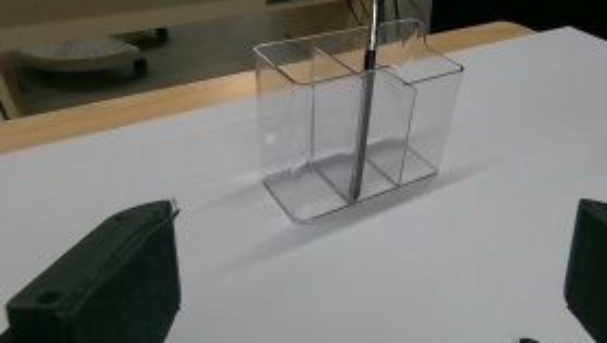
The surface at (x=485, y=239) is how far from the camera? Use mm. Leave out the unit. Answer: 305
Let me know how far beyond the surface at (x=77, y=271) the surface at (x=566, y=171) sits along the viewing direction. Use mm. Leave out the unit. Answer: 299
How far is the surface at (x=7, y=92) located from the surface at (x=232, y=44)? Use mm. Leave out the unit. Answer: 1060
